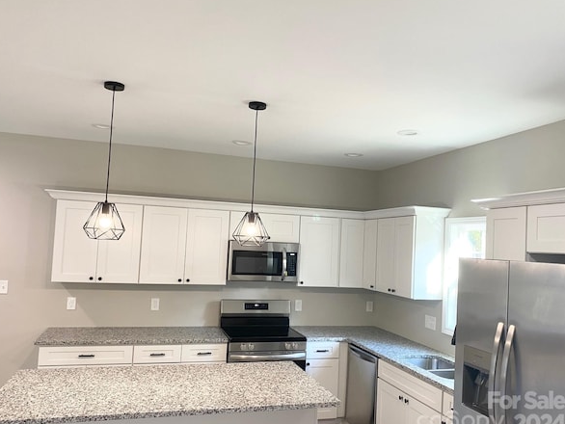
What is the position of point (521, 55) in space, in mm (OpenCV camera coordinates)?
(1088, -714, 2053)

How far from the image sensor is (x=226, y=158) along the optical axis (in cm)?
476

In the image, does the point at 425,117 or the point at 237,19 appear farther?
the point at 425,117

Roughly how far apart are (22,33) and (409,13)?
5.62 ft

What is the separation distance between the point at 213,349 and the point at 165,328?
0.69 metres

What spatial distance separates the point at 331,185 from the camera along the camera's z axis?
513 cm

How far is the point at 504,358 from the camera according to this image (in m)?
2.15

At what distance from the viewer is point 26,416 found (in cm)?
200

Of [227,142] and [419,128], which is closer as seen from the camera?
[419,128]

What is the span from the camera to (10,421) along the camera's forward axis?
1.96 m

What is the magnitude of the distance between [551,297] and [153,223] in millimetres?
3257

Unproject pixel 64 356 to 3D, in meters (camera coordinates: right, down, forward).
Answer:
(-1.81, 1.19, 3.67)

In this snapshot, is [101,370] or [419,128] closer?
[101,370]

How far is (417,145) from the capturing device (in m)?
3.91

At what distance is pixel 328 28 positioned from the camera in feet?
6.22

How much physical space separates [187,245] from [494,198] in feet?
8.92

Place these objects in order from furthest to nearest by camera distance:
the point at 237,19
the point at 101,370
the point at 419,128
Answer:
the point at 419,128, the point at 101,370, the point at 237,19

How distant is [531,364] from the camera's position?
2.07 metres

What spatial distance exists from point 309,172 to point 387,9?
335 cm

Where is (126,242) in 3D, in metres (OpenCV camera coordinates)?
(-1.44, 0.28, 4.12)

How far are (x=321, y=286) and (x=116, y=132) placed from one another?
2.51 meters

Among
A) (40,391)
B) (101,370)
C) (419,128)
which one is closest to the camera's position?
(40,391)

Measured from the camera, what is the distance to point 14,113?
3.43 meters
